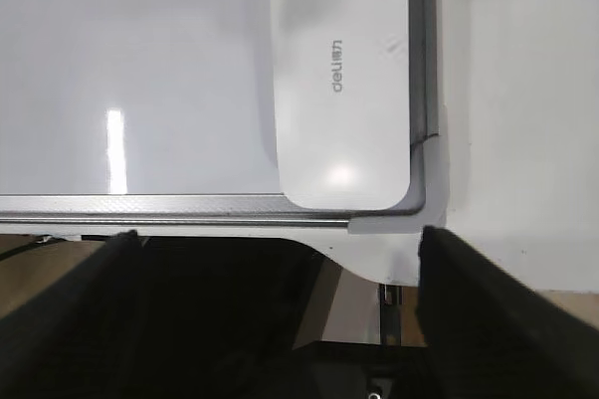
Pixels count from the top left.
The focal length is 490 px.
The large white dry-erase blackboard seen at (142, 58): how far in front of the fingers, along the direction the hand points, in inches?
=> 7.0 in
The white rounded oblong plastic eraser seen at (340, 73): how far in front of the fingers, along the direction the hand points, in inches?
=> 4.5 in
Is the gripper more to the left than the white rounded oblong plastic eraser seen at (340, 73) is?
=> Yes
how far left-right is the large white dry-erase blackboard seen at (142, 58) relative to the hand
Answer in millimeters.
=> Left: 73 mm
